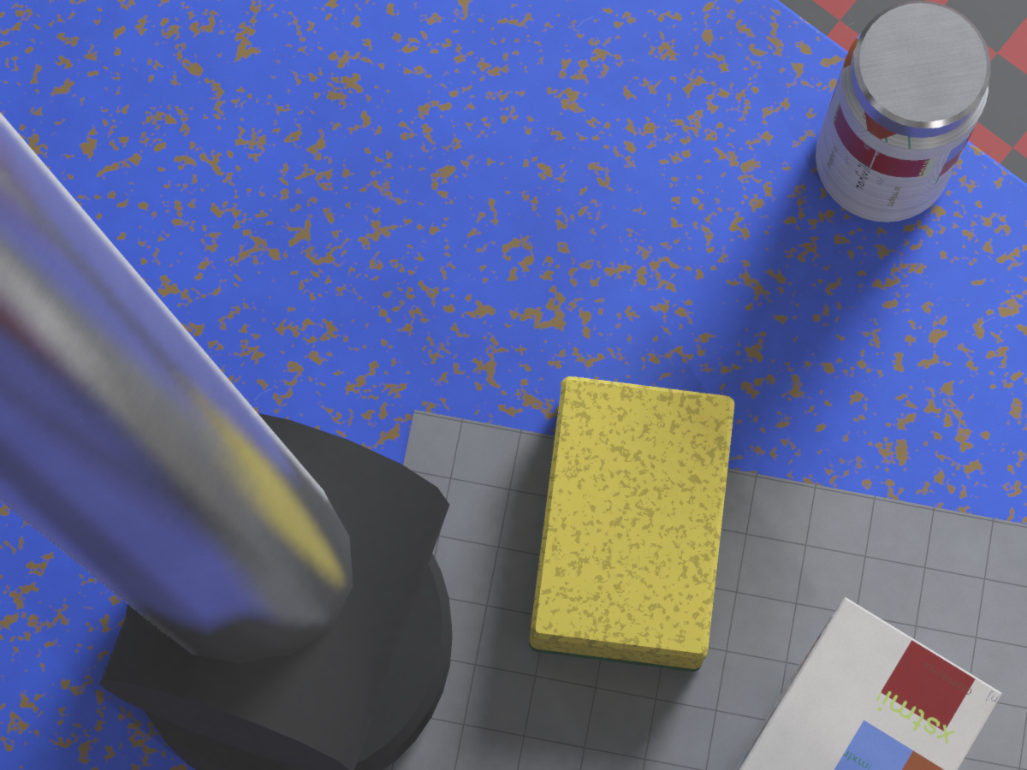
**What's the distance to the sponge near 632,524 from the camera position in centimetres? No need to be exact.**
around 117 centimeters

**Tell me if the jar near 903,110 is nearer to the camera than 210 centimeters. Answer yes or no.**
yes

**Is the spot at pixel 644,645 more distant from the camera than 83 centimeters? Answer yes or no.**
yes

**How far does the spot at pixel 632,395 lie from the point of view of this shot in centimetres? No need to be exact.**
around 118 centimeters

